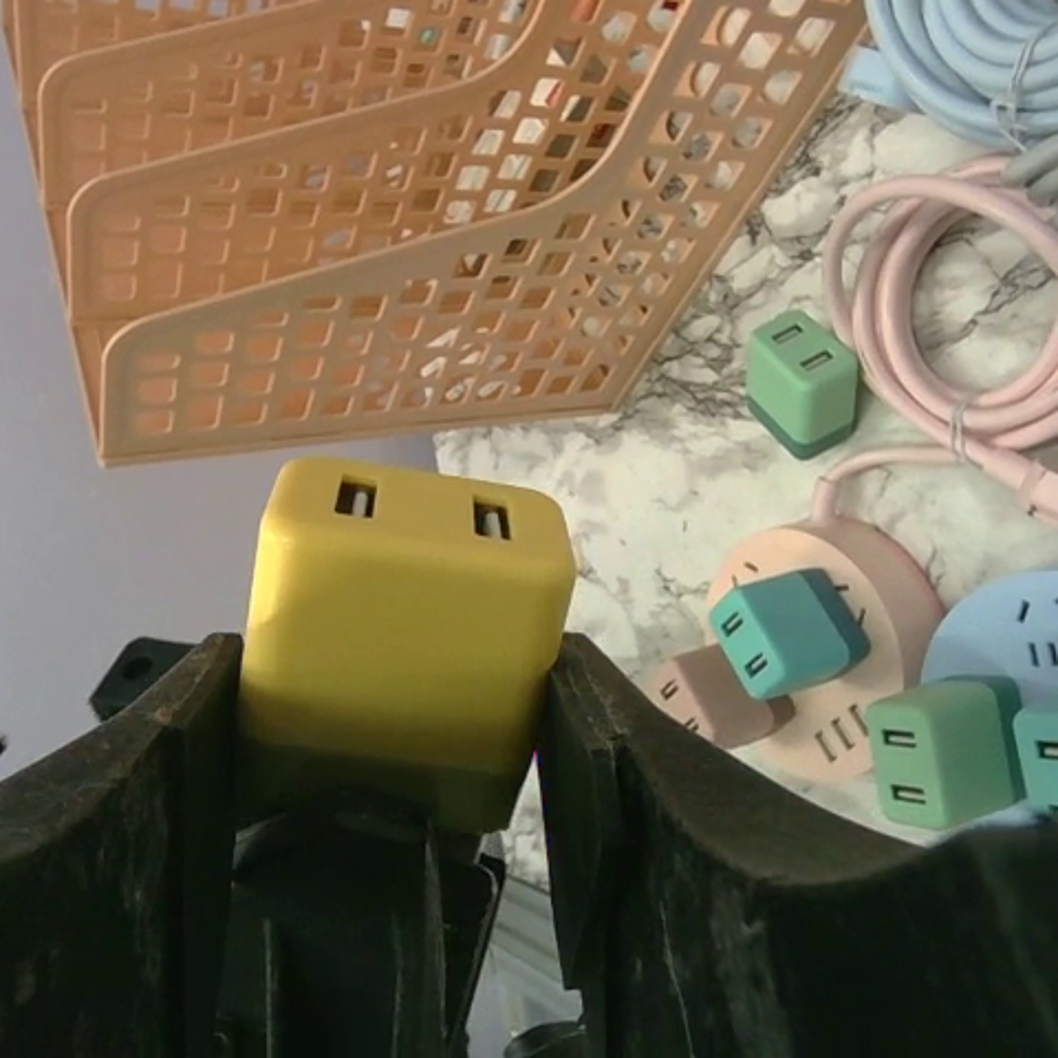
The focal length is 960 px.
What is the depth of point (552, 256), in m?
0.404
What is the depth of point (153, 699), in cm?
11.1
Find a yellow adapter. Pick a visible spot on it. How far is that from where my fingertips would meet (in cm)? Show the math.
Where the fingertips would meet: pixel (399, 653), depth: about 14.9 cm
Yellow adapter: pixel (413, 560), depth: about 11.5 cm
Forward = object depth - fingertip depth = 11.5 - 14.9 = -3.4 cm
Right of the fingertips: about 0.3 cm
Down from the fingertips: about -1.5 cm
Distance = sqrt(forward^2 + right^2 + down^2) = sqrt((-3.4)^2 + 0.3^2 + (-1.5)^2) = 3.7 cm
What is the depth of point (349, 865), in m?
0.139
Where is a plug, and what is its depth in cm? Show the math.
Location: (693, 688)
Edge pixels: (668, 660), (764, 735)
Span in pixels = sqrt((764 - 668)^2 + (735 - 660)^2) = 122 px
Real span: about 4.9 cm
Distance from the camera = focal length * real span / span in pixels = 960 * 4.9 / 122 = 38.6 cm
